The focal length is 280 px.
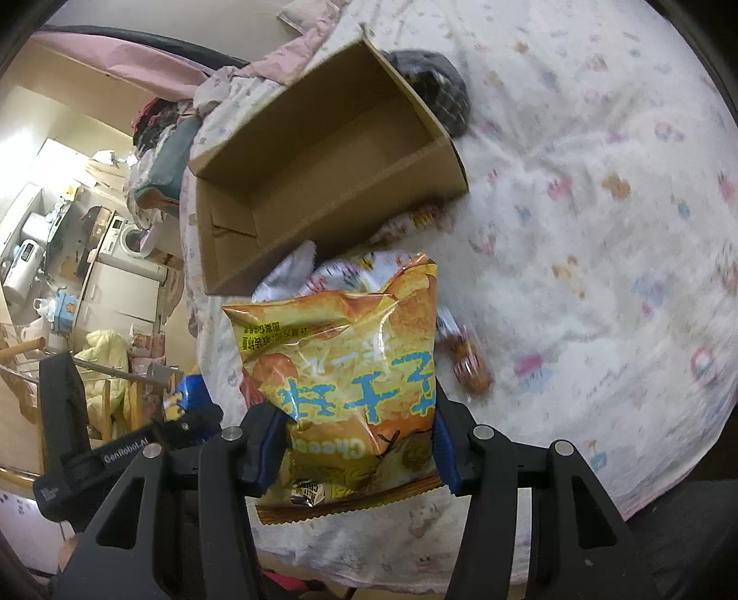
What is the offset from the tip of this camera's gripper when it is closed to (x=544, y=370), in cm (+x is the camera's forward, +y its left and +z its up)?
(1.8, -11.6, -0.3)

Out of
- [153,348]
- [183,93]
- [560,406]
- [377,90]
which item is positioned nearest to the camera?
[560,406]

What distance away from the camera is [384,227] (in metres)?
0.253

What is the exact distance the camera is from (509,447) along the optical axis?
6.7 centimetres

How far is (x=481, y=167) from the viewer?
9.38 inches

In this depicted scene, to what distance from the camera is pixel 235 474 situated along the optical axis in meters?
0.062

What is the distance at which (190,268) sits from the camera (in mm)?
464

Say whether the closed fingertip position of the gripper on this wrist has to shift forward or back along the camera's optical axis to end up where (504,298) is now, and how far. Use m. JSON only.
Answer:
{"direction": "forward", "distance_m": 0.052}

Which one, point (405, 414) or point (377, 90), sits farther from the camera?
point (377, 90)

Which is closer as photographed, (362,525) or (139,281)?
(362,525)

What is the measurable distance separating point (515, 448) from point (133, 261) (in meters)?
2.990

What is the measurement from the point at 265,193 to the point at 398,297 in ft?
1.152

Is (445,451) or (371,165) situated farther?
(371,165)

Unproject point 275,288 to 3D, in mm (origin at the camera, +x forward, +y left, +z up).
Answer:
(232, 69, 16)

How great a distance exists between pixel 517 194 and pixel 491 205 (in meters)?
0.026

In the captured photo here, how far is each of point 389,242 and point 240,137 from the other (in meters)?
0.229

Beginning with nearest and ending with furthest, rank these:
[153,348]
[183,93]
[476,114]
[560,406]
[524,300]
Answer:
[560,406]
[524,300]
[476,114]
[183,93]
[153,348]

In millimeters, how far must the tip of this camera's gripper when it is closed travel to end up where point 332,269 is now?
90

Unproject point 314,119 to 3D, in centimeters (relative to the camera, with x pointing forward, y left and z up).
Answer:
(29.6, 5.4, 23.4)

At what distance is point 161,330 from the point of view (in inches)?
81.63

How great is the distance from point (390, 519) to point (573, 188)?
0.296 meters

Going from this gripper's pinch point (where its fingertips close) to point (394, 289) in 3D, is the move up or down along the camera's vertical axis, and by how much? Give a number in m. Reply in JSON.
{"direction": "up", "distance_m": 0.044}

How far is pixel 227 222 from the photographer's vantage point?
340mm

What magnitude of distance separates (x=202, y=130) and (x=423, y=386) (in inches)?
29.63

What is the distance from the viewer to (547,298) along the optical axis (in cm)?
16.1

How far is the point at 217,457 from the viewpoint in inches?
2.51

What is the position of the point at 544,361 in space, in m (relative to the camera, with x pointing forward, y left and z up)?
(0.150, -0.118, -0.034)
